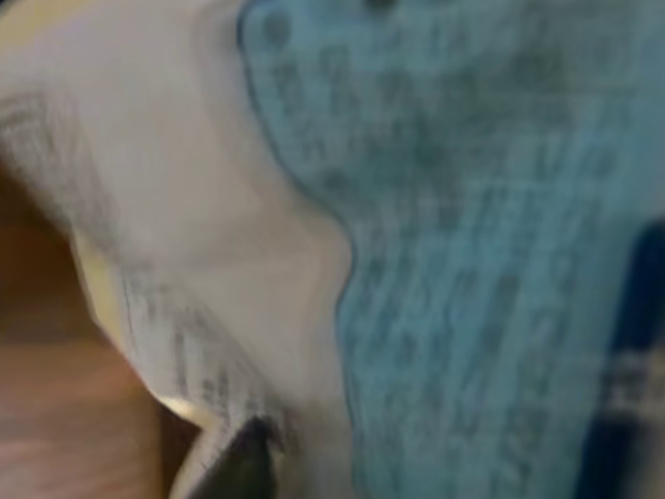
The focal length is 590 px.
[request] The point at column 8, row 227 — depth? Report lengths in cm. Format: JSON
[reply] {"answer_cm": 11.8}
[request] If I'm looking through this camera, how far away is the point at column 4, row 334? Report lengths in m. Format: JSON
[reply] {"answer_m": 0.120}
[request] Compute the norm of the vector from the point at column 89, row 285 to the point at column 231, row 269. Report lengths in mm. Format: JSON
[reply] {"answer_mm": 36}
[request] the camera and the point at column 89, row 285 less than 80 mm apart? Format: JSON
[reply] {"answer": false}
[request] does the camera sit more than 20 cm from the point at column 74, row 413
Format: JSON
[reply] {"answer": false}
